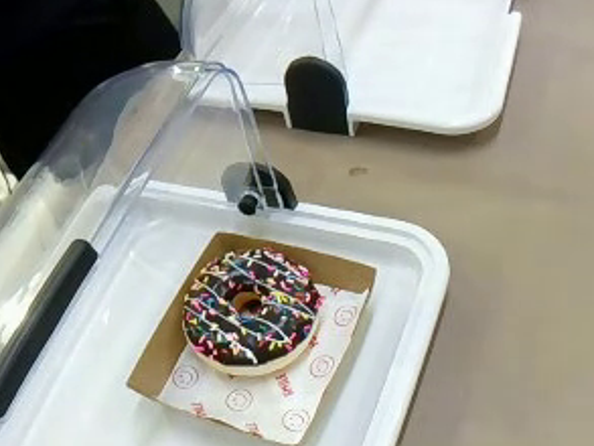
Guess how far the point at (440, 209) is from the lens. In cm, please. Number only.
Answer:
57.5
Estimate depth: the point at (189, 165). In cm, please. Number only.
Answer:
52.0
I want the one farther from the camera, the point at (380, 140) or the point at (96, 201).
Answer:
point at (380, 140)
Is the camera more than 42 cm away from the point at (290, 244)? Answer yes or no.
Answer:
Yes
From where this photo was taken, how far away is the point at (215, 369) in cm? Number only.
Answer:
47.9
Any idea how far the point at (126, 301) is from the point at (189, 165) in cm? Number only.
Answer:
11.8
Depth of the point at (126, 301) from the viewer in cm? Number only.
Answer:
55.1
